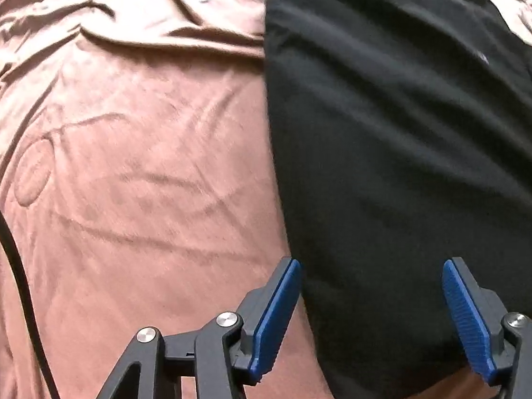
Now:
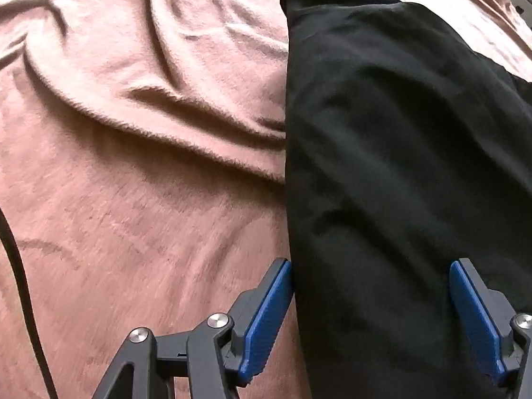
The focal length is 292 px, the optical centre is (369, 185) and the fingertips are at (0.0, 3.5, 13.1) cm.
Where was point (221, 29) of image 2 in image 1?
out of view
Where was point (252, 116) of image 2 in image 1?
[248, 31]
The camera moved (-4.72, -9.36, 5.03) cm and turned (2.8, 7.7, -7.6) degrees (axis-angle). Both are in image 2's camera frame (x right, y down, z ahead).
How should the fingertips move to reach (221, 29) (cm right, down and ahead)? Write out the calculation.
Same point in image 1: out of view, so can't triangulate
Depth by eye: about 15.3 cm
Right of the camera: about -9.7 cm
Down from the camera: about -10.2 cm
From the fingertips = (right, down, depth) - fingertips = (-9.7, -10.2, 15.3) - (0.0, 3.5, 13.1) = (-9.7, -13.7, 2.2) cm
Between the fingers? no
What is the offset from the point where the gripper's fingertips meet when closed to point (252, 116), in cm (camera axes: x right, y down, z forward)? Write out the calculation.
Same point in image 1: (248, 31)
Lens distortion: too large to triangulate
Depth by eye: about 14.5 cm
Right of the camera: about -6.3 cm
Down from the camera: about -3.7 cm
From the fingertips = (right, down, depth) - fingertips = (-6.3, -3.7, 14.5) - (0.0, 3.5, 13.1) = (-6.3, -7.2, 1.4) cm
Between the fingers? no
